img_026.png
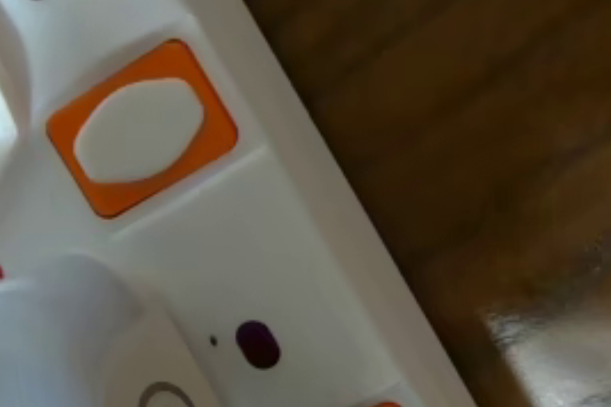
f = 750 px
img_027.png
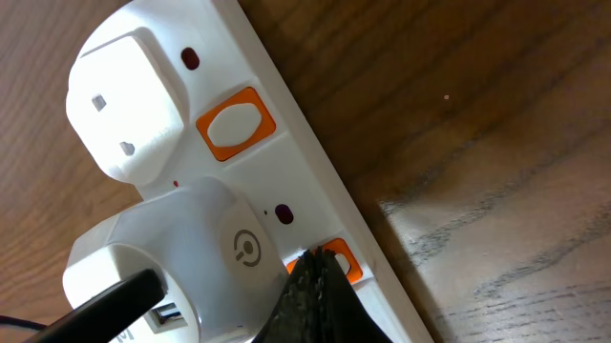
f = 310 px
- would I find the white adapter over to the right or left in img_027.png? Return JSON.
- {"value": "left"}
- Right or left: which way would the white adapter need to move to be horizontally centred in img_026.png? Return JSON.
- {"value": "right"}
